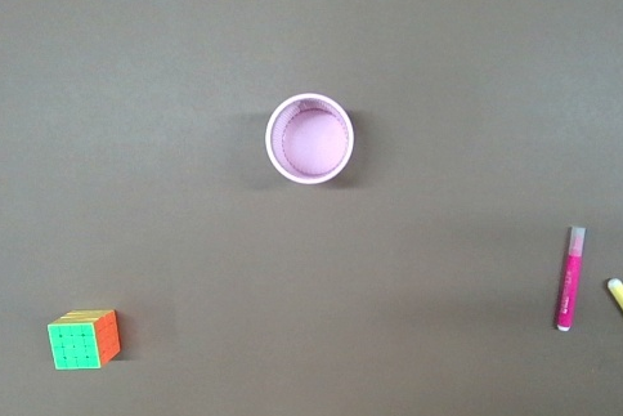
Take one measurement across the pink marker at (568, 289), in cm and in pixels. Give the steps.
True size ≈ 13.1 cm
Opposite edges: (562, 330), (579, 227)
Size in the image = sqrt((579 - 562)^2 + (330 - 227)^2) = 104 px
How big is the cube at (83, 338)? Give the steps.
True size ≈ 7.3 cm
Opposite edges: (80, 311), (88, 367)
Size in the image = sqrt((88 - 80)^2 + (367 - 311)^2) = 57 px
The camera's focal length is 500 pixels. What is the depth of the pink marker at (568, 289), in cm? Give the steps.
Distance from the camera = focal length * true size / size in the image = 500 * 13.1 / 104 = 63.0 cm
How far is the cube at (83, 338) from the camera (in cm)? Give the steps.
Distance from the camera = focal length * true size / size in the image = 500 * 7.3 / 57 = 64.0 cm
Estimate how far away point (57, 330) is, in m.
0.61
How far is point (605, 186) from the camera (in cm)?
59.7
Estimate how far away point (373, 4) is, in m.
0.56
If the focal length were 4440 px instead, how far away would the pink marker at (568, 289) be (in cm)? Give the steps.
Distance from the camera = focal length * true size / size in the image = 4440 * 13.1 / 104 = 559.3 cm
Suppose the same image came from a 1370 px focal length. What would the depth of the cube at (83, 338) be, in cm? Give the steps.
Distance from the camera = focal length * true size / size in the image = 1370 * 7.3 / 57 = 175.5 cm
